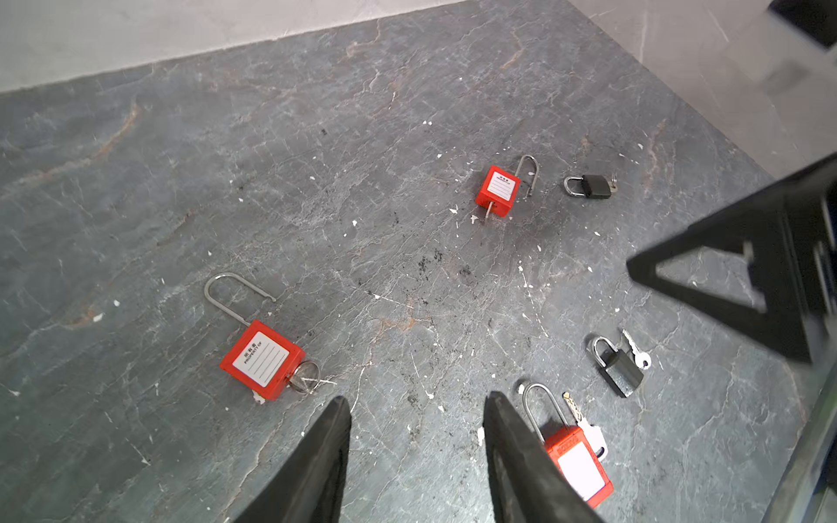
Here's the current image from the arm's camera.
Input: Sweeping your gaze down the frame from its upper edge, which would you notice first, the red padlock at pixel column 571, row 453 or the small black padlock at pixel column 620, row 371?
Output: the small black padlock
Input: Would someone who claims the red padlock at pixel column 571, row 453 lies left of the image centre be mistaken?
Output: yes
